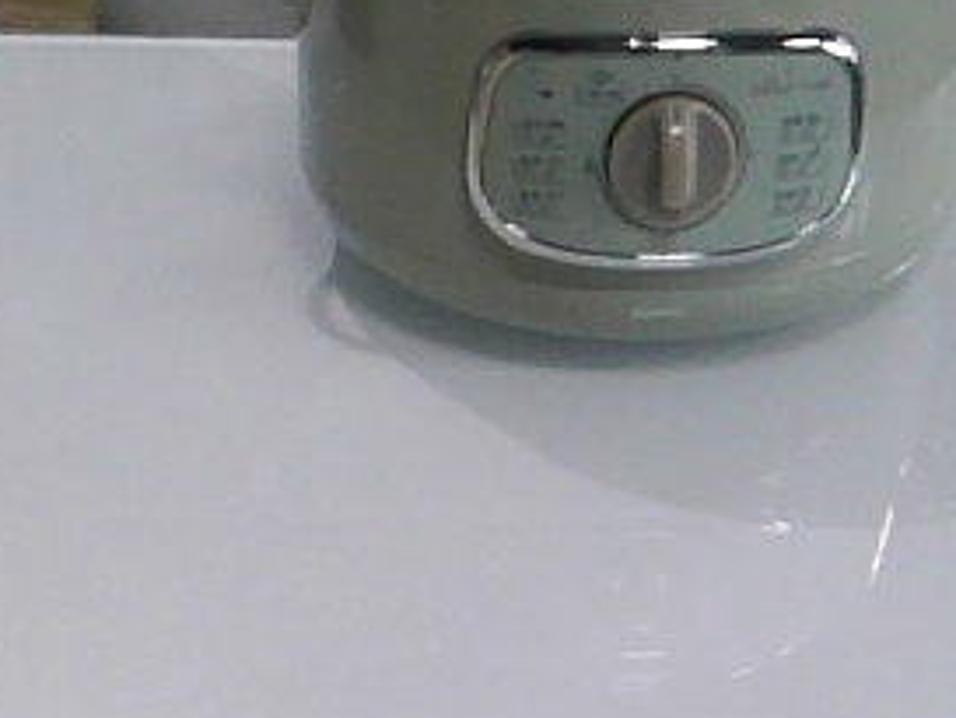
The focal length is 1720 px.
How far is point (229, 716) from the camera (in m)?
0.456
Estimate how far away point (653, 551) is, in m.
0.508
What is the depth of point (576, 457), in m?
0.552
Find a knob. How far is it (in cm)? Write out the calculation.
Position in the image: (677, 148)
Endpoints: (674, 92), (674, 229)
Apparent size = 229 − 92 = 137 px
Actual size ≈ 4.1 cm
Depth = focal length × actual size / apparent size = 1720 × 4.1 / 137 = 51.5 cm
